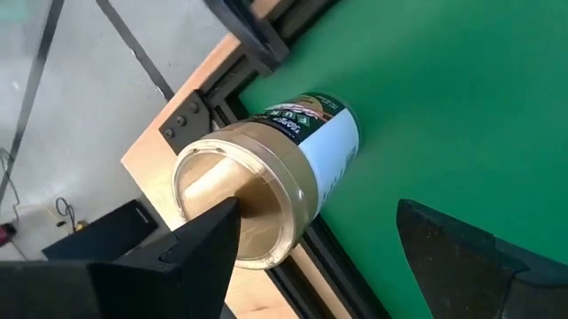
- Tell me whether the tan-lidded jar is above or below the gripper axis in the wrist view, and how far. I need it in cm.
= up: 2.0
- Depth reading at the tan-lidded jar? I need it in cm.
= 10.2
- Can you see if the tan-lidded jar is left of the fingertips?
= yes
